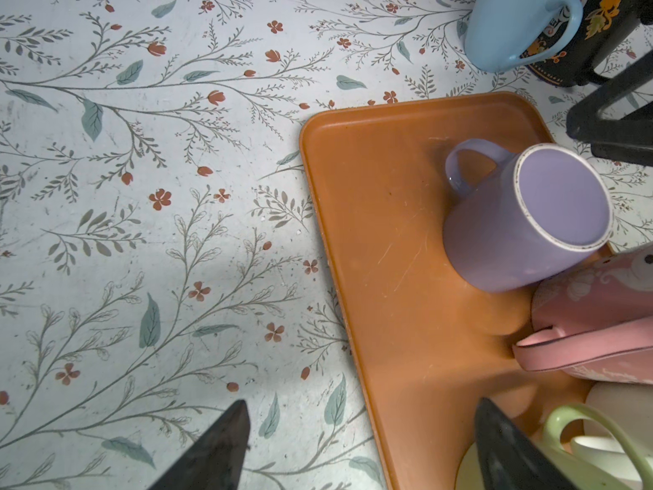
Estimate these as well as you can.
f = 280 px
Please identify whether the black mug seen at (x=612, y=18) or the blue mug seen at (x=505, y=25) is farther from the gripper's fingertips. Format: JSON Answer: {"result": "black mug"}
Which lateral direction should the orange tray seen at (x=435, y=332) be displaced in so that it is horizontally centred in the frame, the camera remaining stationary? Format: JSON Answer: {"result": "left"}
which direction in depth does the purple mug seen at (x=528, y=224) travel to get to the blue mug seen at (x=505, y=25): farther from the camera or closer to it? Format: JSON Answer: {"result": "farther"}
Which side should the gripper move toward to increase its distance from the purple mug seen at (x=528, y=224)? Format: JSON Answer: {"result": "left"}
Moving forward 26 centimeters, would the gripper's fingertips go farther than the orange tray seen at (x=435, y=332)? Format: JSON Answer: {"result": true}
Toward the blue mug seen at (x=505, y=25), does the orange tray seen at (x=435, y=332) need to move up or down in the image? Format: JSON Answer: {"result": "up"}
